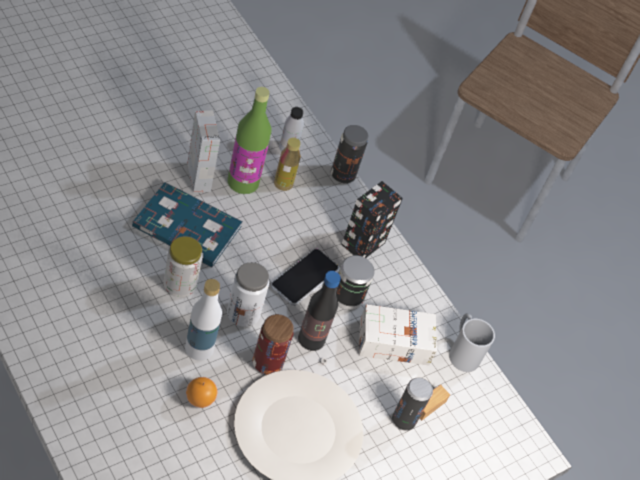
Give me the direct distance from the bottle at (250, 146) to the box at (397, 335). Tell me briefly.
Looks like 0.53 m.
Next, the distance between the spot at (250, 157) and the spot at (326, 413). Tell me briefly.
Just about 0.61 m.
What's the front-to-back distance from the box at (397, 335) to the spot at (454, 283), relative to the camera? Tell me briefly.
1.38 m.
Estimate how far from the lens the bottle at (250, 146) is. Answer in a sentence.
That's 2.53 m.
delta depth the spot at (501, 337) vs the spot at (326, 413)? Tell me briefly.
Looks like 1.36 m.
